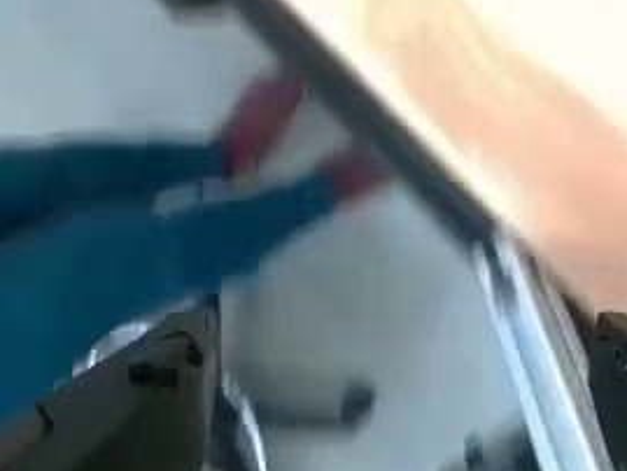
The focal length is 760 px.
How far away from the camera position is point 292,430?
1324 millimetres

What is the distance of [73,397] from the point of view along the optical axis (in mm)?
77

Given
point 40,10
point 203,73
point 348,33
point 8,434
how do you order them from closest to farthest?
point 8,434
point 348,33
point 203,73
point 40,10

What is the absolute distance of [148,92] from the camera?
146.3 cm

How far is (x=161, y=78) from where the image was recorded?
143.1cm

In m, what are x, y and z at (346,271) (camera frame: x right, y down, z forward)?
(0.051, 0.055, 1.178)

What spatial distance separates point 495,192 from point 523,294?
40 mm

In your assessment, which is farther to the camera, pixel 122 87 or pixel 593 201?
pixel 122 87

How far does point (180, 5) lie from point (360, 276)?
2.851 feet

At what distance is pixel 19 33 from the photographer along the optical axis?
1.618 meters

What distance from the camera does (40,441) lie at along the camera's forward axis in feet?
0.220

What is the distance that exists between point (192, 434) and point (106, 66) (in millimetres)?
1510

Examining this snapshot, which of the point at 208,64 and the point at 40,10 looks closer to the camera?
the point at 208,64

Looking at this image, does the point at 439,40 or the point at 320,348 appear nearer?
the point at 439,40

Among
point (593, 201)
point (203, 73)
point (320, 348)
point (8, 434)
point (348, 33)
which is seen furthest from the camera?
point (203, 73)

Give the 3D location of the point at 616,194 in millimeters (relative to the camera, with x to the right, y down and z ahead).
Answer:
(104, -14, 255)

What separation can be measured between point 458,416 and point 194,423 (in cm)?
109.9

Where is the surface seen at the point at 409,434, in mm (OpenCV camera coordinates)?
(151, 314, 1196)

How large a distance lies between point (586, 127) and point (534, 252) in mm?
51

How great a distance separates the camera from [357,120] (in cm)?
29.9

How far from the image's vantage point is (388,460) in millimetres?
1233

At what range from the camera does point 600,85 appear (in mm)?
247

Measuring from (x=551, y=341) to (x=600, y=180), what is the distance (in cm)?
6.2
